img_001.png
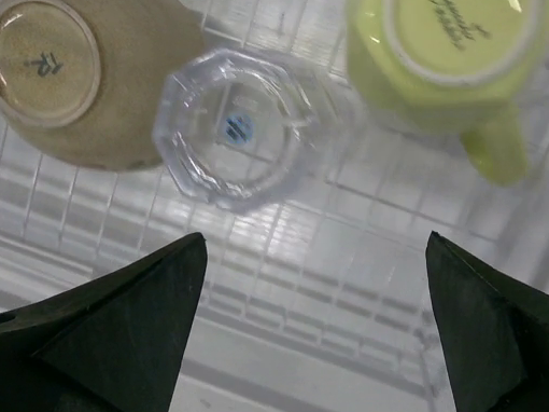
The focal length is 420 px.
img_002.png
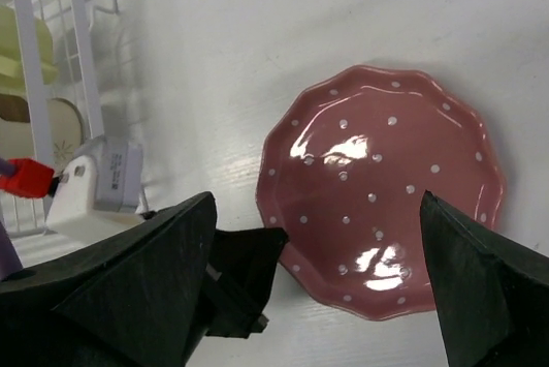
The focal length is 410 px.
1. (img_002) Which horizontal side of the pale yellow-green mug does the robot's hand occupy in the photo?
Right.
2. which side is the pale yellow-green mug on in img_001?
Right.
